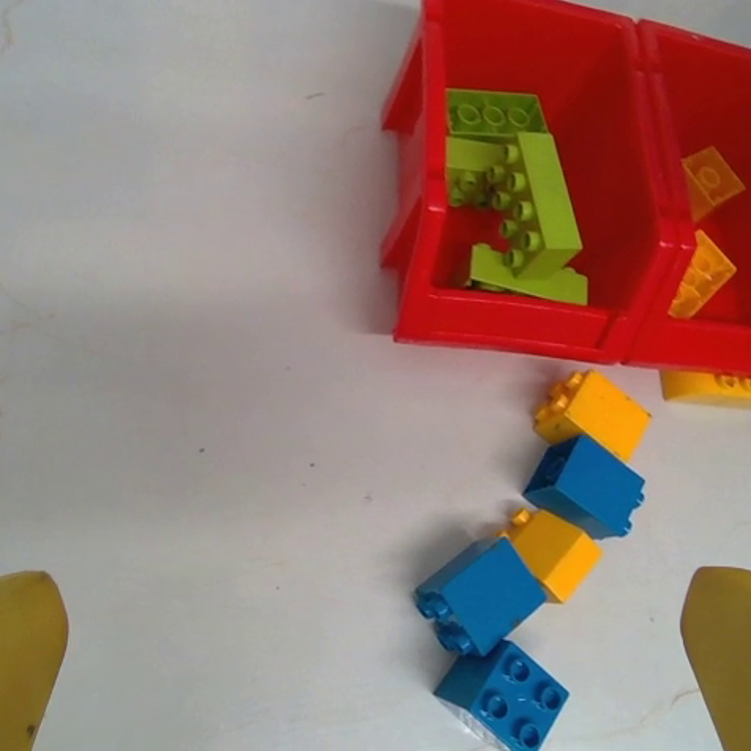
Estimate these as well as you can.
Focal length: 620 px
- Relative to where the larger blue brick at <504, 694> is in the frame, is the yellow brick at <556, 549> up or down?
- up
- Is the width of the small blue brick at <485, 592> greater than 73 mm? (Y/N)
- N
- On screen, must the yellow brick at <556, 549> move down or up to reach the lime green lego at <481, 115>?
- up
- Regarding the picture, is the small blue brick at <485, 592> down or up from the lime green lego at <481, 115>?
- down
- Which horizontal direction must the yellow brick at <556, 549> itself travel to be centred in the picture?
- left
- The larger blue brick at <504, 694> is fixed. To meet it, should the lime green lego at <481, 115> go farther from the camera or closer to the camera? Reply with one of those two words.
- closer
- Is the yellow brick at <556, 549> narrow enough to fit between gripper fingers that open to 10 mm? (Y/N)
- N
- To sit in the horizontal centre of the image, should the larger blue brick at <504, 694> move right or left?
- left
